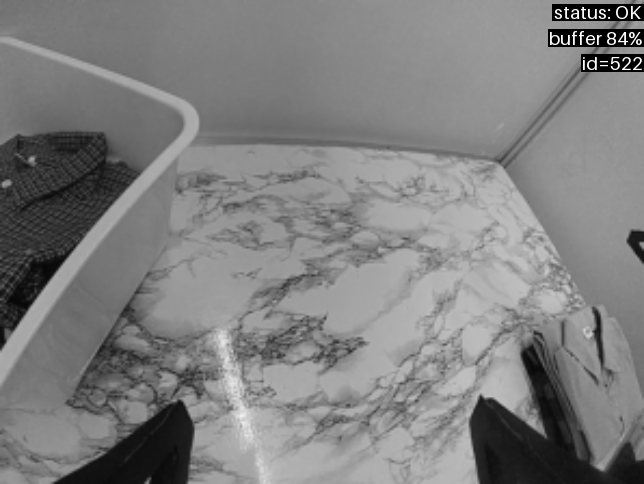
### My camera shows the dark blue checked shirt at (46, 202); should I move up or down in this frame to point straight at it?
up

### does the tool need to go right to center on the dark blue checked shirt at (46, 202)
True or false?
false

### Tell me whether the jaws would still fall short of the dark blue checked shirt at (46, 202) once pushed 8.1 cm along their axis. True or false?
true

